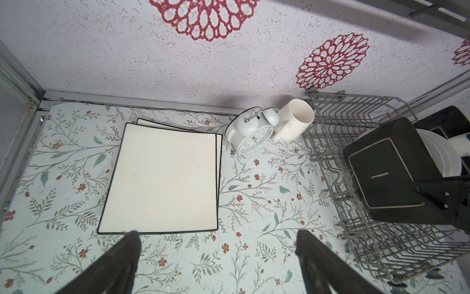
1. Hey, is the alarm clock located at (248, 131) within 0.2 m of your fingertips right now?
No
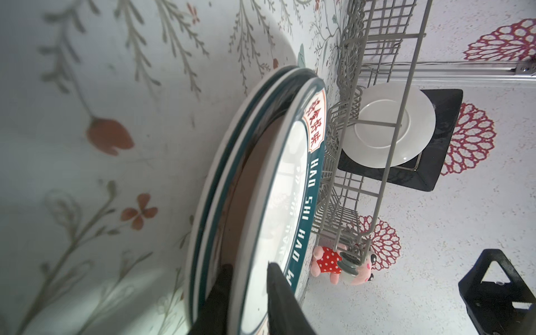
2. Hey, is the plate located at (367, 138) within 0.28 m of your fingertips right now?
No
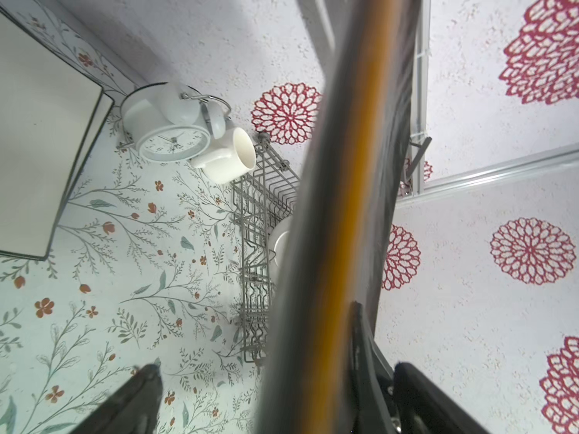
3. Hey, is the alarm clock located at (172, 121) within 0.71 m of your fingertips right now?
Yes
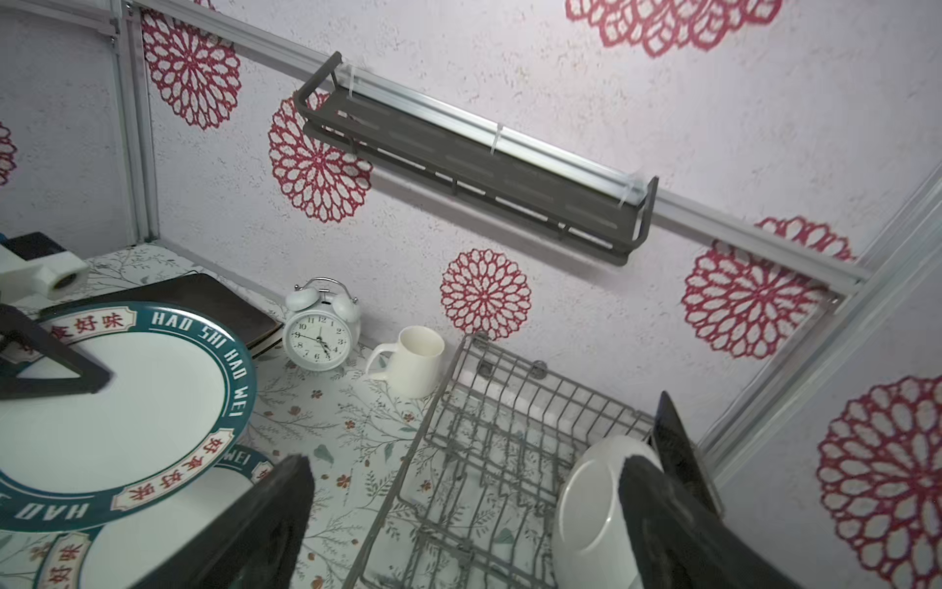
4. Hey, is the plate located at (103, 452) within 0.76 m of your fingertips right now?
Yes
